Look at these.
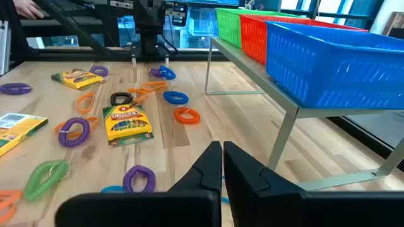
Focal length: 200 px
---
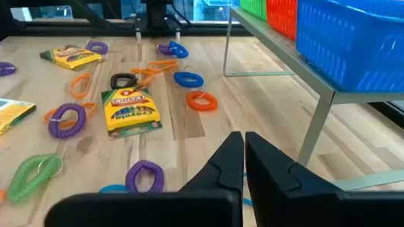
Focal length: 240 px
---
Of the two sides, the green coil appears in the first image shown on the left.
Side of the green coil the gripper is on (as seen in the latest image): right
